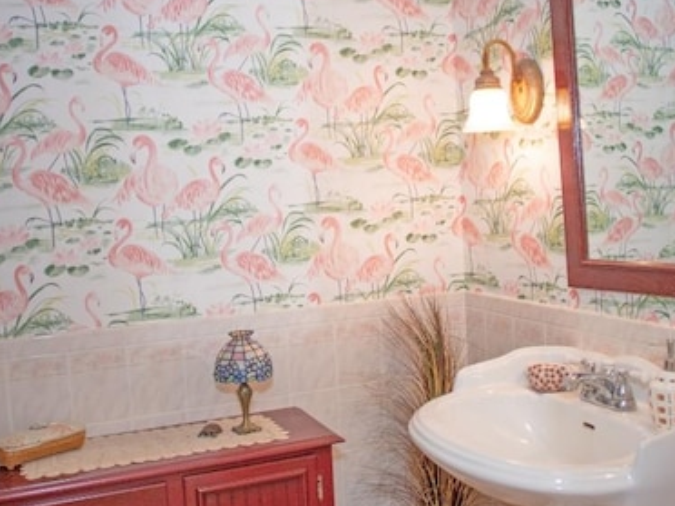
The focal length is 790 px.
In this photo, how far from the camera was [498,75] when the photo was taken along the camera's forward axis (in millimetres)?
2625

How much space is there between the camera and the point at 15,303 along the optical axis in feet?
7.73

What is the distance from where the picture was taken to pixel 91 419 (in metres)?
2.42

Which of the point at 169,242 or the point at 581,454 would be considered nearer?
the point at 581,454

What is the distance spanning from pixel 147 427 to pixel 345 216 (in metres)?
0.95

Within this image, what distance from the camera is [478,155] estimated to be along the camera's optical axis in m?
2.78

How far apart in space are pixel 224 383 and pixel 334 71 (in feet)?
3.64

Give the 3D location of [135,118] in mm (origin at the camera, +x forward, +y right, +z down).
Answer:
(2479, -622, -411)

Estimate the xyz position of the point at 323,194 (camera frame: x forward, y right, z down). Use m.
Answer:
(2.70, -0.05, -0.20)

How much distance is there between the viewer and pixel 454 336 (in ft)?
9.43

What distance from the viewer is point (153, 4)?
2.50 m

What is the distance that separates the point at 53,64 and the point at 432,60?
49.9 inches

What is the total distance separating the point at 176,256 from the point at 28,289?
0.45 metres

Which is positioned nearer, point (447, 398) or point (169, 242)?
point (447, 398)

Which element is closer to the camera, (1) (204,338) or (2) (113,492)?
(2) (113,492)

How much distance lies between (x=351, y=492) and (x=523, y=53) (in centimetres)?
158

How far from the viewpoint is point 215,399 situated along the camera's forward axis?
100 inches

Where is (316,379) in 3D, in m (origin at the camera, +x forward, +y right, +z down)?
(2.68, -0.07, 0.44)

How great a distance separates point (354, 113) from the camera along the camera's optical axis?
108 inches

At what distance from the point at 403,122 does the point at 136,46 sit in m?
0.92

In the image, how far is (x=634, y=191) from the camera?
210 cm
